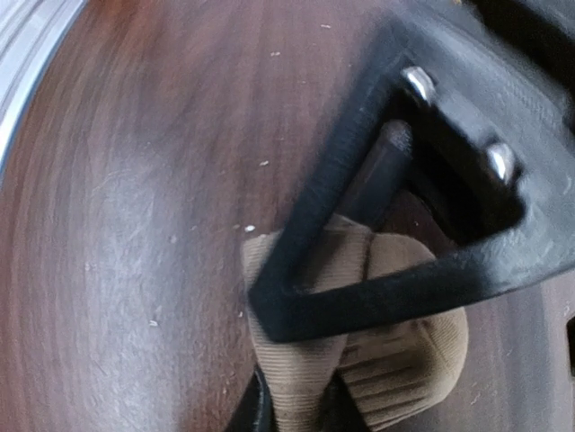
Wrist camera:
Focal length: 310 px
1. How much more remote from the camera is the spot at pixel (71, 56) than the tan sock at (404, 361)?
around 2.2 centimeters
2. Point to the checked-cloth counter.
not in view
